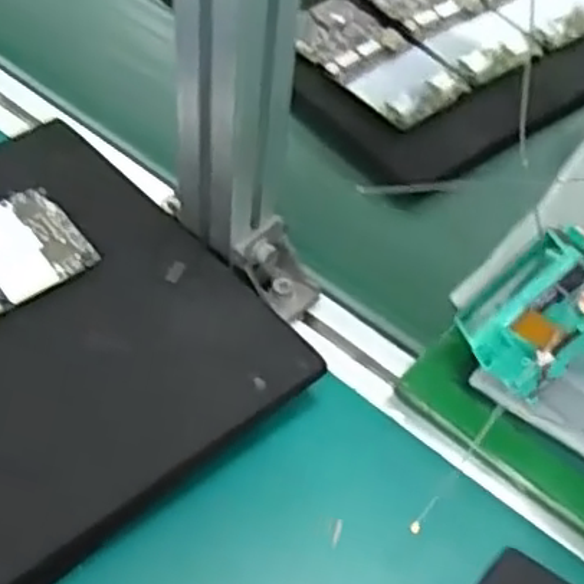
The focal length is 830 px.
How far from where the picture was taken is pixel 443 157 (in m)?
0.591

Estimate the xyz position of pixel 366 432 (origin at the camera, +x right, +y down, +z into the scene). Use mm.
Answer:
(38, 74, 435)

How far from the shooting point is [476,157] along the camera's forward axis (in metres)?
0.595

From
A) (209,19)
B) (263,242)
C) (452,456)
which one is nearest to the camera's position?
(209,19)

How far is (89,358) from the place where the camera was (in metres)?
0.416

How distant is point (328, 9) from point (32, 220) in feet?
0.991

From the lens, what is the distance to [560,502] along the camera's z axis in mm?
411

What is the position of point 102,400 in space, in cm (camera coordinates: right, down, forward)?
(-9.4, 5.4, 40.3)

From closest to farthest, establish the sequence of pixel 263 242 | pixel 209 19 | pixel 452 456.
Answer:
pixel 209 19, pixel 452 456, pixel 263 242

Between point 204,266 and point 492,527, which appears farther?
point 204,266

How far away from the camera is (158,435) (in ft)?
1.290

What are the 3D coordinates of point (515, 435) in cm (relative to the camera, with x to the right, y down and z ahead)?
(11.2, 7.4, 42.9)

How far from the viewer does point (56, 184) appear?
48.9cm

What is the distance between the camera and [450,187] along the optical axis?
587 millimetres

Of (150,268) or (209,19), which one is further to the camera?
(150,268)

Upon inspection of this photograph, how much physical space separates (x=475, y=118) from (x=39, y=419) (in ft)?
1.201

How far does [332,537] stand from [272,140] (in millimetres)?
198

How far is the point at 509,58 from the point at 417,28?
0.224 feet

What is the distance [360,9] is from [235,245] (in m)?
0.274

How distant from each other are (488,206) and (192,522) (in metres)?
0.308

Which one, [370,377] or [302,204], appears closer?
[370,377]

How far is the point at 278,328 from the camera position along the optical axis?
0.432 meters

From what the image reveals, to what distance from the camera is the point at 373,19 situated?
0.650 m
